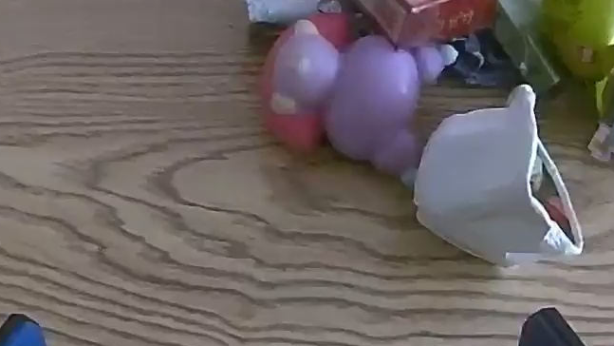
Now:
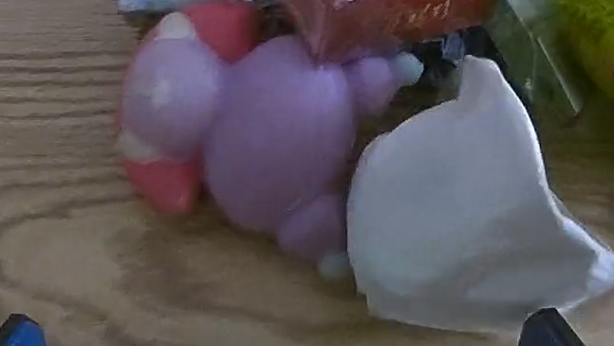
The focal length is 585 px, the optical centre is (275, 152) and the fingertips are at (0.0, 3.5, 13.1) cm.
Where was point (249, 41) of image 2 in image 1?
[350, 37]
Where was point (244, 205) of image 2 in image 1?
[352, 142]
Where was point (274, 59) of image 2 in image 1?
[370, 47]
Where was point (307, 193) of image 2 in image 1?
[392, 131]
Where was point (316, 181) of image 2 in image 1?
[398, 123]
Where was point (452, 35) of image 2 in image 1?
[471, 35]
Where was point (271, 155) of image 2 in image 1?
[369, 109]
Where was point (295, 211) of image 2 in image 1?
[385, 144]
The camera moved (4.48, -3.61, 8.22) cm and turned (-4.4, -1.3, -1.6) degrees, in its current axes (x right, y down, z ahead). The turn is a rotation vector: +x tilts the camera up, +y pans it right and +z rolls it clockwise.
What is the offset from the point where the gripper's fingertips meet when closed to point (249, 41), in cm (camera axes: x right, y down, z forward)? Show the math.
In image 1: (350, 37)
Lens distortion: small
Without the rotation = (350, 37) rotated by (4.4, 1.3, 1.6) degrees = (369, -9)
Parallax in x = 369 - 249 = 120 px
Pixels from centre = 369 - 275 = 94 px
Depth = (focal length × move right - pixels from centre × move ahead) / parallax = (585 × 4.48 - 94 × 8.22) / 120 = (2620.8 - 772.68) / 120 = 1848.12 / 120 = 15.4 cm
Right of the camera = (x - centre x) × depth / focal length = (249 - 275) × 15.4 / 585 = -0.7 cm
Down from the camera = (y - centre y) × depth / focal length = (41 - 152) × 15.4 / 585 = -2.9 cm
Offset = (right, down, depth) - fingertips = (-0.7, -2.9, 15.4) - (0.0, 3.5, 13.1) = (-0.7, -6.4, 2.3) cm
Between the fingers? no
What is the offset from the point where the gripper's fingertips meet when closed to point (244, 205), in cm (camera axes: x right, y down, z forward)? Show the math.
In image 1: (352, 142)
Lens distortion: small
Without the rotation = (352, 142) rotated by (4.4, 1.3, 1.6) degrees = (367, 99)
Parallax in x = 367 - 244 = 123 px
Pixels from centre = 367 - 275 = 92 px
Depth = (focal length × move right - pixels from centre × move ahead) / parallax = (585 × 4.48 - 92 × 8.22) / 123 = (2620.8 - 756.24) / 123 = 1864.56 / 123 = 15.2 cm
Right of the camera = (x - centre x) × depth / focal length = (244 - 275) × 15.2 / 585 = -0.8 cm
Down from the camera = (y - centre y) × depth / focal length = (205 - 152) × 15.2 / 585 = 1.4 cm
Offset = (right, down, depth) - fingertips = (-0.8, 1.4, 15.2) - (0.0, 3.5, 13.1) = (-0.8, -2.1, 2.1) cm
Between the fingers? no
